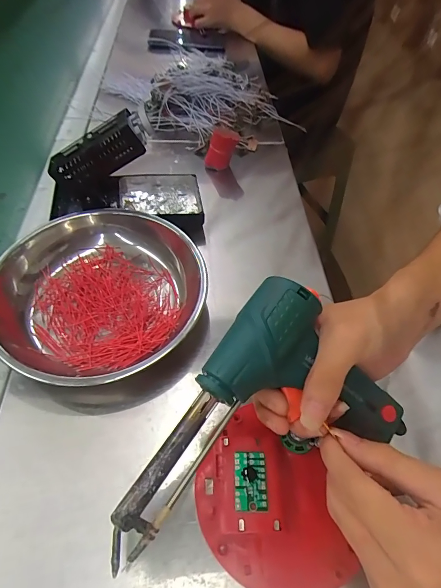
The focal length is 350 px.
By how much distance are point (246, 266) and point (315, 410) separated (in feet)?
1.236

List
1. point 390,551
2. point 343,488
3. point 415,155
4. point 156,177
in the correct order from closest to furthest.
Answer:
point 390,551, point 343,488, point 156,177, point 415,155

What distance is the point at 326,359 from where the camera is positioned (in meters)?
0.222

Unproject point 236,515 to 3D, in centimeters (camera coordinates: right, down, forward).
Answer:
(1.1, 14.5, 22.8)

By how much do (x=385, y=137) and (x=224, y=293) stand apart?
2.800ft

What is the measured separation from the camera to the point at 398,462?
0.650ft

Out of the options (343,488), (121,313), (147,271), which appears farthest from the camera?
(147,271)

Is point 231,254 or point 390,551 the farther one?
point 231,254

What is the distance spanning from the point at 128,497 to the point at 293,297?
0.492 feet

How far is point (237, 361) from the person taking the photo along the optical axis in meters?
0.213

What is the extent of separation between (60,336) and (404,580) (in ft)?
0.960

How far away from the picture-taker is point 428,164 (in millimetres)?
1193

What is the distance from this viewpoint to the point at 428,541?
0.155 metres

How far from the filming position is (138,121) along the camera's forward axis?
33.1 centimetres

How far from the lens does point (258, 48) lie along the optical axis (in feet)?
2.600

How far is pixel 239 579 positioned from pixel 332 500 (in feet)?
0.280

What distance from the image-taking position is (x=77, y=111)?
0.549m

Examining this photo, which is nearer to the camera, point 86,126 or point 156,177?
point 156,177

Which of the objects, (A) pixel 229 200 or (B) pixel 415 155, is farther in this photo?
(B) pixel 415 155

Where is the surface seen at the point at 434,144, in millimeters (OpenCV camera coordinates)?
(699, -490, 1147)

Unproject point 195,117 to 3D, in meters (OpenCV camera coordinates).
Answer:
(-0.037, -0.266, 0.529)

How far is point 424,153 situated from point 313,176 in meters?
0.422

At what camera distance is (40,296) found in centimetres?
33.9
